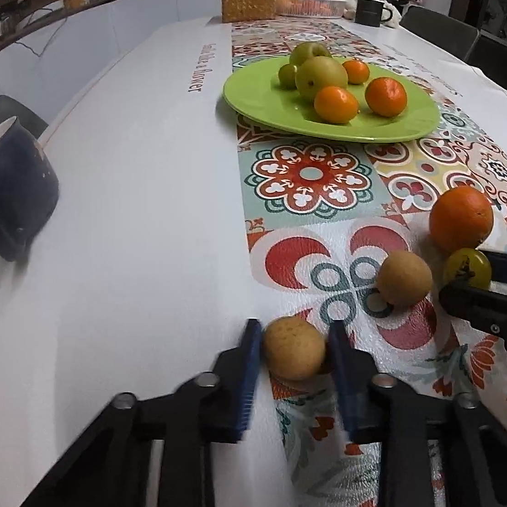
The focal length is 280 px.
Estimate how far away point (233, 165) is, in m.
0.194
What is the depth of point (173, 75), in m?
0.317
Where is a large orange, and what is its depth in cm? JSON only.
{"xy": [461, 219], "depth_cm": 13.1}
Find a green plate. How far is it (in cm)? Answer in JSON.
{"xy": [262, 99], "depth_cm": 23.6}
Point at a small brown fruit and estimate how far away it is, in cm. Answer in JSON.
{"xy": [294, 354], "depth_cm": 10.2}
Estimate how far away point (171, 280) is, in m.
0.142
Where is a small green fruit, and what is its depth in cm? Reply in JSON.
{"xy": [467, 267], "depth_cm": 12.2}
